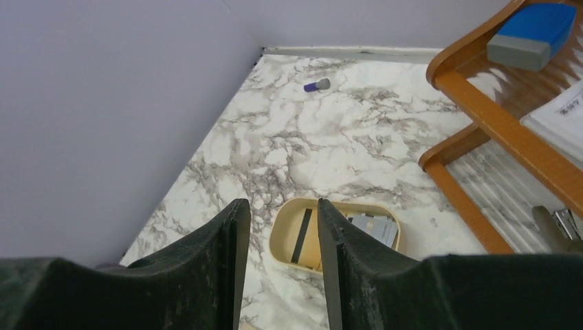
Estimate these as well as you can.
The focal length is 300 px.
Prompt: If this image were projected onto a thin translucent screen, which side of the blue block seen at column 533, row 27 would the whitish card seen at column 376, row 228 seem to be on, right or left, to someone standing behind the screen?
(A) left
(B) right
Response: (B)

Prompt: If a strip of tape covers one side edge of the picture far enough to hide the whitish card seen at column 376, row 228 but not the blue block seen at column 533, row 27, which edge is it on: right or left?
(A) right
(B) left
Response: (B)

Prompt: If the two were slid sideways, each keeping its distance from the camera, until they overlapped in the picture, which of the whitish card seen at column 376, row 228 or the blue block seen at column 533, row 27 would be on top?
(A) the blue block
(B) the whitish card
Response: (A)

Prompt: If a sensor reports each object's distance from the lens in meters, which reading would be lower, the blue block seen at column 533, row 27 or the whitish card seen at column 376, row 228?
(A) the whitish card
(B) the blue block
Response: (B)

